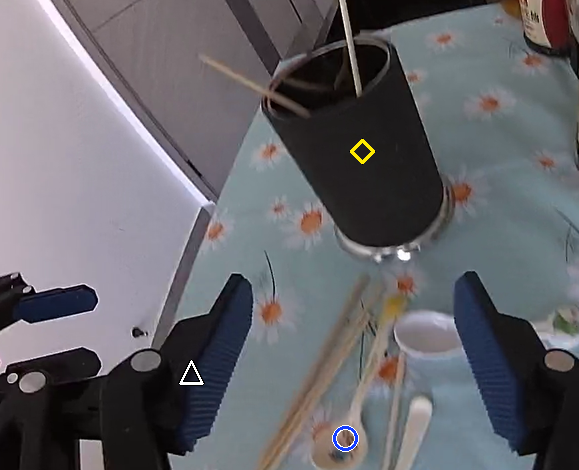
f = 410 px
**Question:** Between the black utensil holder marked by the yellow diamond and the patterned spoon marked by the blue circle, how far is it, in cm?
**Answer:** 21.3 cm.

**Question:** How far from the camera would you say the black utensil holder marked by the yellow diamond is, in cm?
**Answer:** 27.3 cm.

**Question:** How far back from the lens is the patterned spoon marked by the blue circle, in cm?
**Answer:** 28.2 cm.

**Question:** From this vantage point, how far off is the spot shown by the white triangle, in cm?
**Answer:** 8.5 cm.

